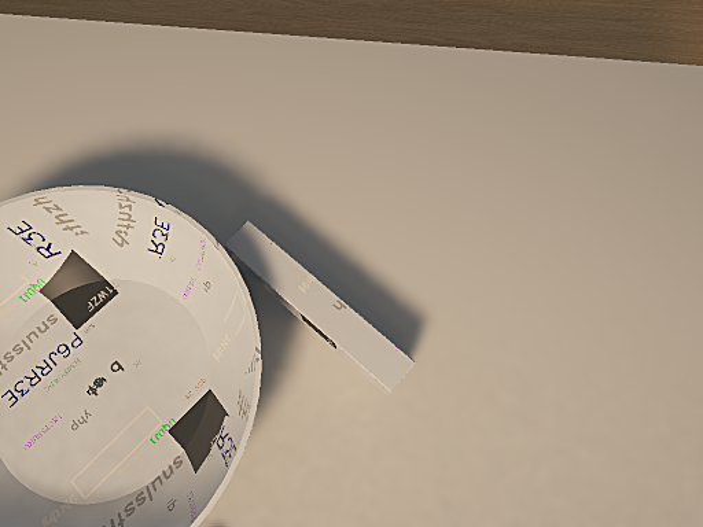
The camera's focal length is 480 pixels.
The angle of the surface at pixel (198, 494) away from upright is 34°.
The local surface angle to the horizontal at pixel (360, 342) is 0°.
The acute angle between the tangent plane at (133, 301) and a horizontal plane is 0°.
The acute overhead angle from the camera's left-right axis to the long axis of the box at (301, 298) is 41°.
